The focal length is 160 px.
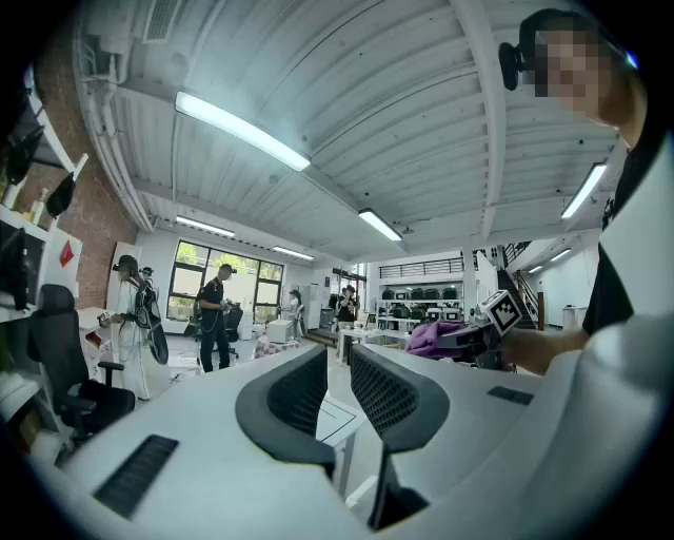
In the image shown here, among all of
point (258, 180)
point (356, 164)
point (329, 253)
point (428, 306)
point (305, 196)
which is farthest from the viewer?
point (329, 253)

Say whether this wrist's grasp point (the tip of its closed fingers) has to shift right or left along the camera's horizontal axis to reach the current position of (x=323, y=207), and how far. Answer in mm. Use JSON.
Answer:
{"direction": "left", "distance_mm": 285}

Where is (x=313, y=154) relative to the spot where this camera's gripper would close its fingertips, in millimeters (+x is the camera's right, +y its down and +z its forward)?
(-317, -1429, 1579)

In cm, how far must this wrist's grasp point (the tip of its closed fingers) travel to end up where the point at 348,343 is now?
383.4

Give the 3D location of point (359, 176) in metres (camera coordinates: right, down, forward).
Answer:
(0.290, -1.276, 2.046)

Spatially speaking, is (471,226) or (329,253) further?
(329,253)

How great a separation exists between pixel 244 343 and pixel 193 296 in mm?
2120

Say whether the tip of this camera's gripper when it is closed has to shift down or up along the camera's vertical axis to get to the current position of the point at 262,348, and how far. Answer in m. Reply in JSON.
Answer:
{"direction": "down", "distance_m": 1.073}

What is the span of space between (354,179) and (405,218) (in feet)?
4.970

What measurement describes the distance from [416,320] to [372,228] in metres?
2.359

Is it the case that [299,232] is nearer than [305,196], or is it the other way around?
[305,196]

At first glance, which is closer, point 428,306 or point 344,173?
point 344,173

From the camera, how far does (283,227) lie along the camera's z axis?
3.694 meters

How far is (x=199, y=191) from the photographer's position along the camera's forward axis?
7.055 feet

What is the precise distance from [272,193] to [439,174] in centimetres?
257.4

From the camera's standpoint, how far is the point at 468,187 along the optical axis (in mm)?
1884

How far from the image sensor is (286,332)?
2202 mm

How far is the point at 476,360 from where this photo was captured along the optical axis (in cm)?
24.2

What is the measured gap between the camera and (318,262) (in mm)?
6014

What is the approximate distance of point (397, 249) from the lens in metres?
4.715

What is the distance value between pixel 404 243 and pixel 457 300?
81.62 inches

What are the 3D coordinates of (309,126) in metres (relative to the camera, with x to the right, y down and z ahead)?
(-0.305, -1.457, 1.307)

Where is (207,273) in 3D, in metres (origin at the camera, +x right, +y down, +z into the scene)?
(-4.056, 0.177, 4.151)

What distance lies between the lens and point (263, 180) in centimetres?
210.7

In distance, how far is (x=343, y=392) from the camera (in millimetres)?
2202

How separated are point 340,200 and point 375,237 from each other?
79.01 inches

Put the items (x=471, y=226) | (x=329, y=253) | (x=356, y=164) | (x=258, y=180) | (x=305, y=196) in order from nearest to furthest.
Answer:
(x=356, y=164) < (x=258, y=180) < (x=305, y=196) < (x=471, y=226) < (x=329, y=253)
